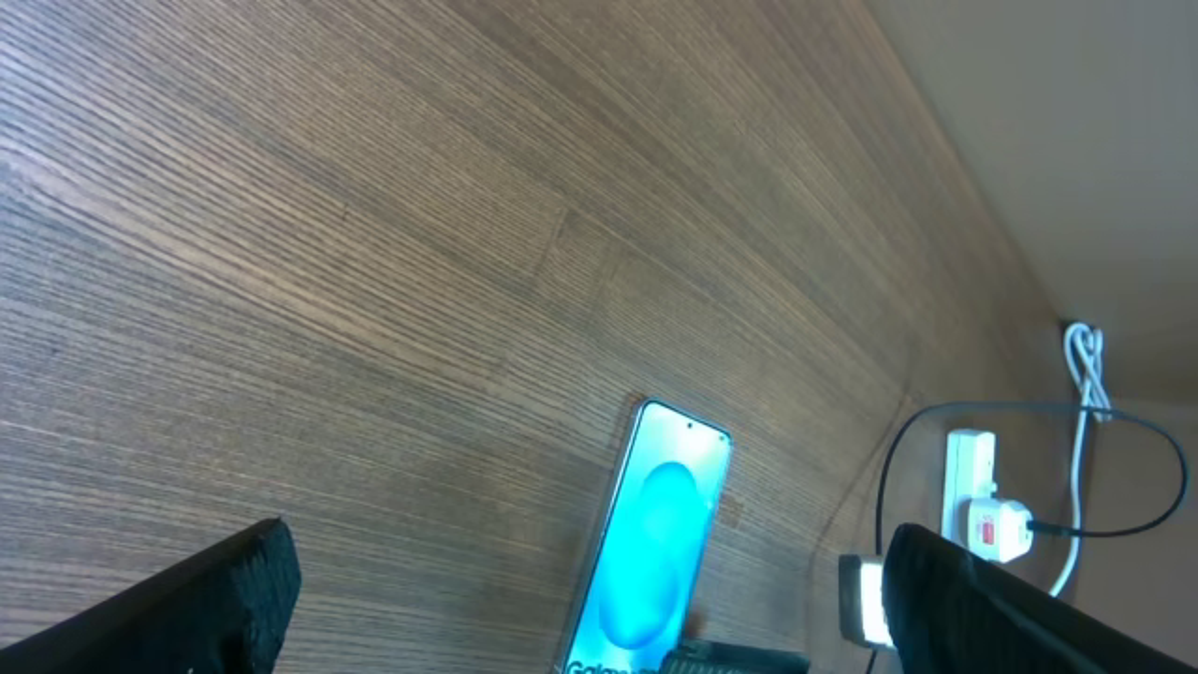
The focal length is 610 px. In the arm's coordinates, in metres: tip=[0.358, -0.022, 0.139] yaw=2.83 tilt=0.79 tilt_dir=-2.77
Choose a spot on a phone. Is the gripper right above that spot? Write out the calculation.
Phone: at (629, 616)
Where the gripper would land: (329, 433)
Gap right in the image ≈ 0.140 m
Gap up in the image ≈ -0.102 m
Image right, in the arm's axes = (cos(yaw), sin(yaw)) = (cos(2.83), sin(2.83)) = (-0.952, 0.307)
Image up, in the arm's axes = (-sin(yaw), cos(yaw)) = (-0.307, -0.952)
Move = gap right × image right + gap up × image up = 0.140 × (-0.952, 0.307) + (-0.102) × (-0.307, -0.952) = (-0.102, 0.140) m
New position = tip + move = (0.358, -0.022) + (-0.102, 0.140) = (0.256, 0.118) m
Length of the move = √((-0.102)² + 0.140²) = 0.173 m
Lined up (within 0.02 m)? 0.173 ≥ 0.02, so no
